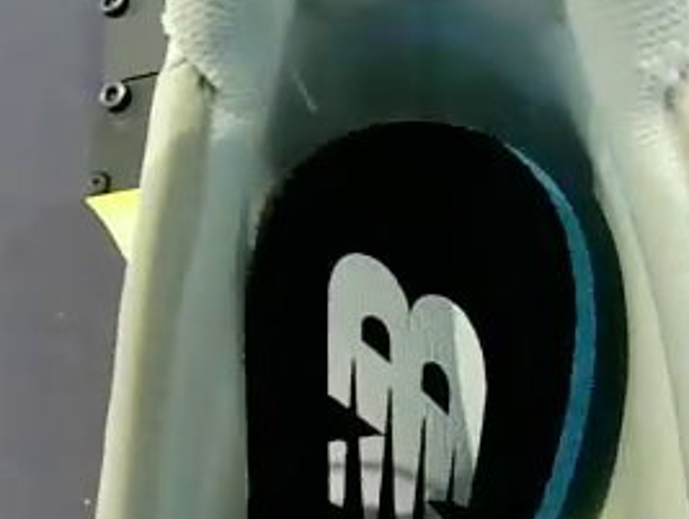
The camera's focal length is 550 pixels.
[request] What's the z-distance of pixel (70, 55) from the camera? [cm] Just the number.
[reply] 17.3
[request] What distance separates pixel (24, 285) from the camera? [cm] Just the number.
[reply] 14.9
[request] Is pixel (21, 71) less than 30 centimetres from the camera? (Y/N)
[reply] Y
[request] I'd like the distance from the camera to pixel (9, 205). [cm] Just the number.
[reply] 15.8
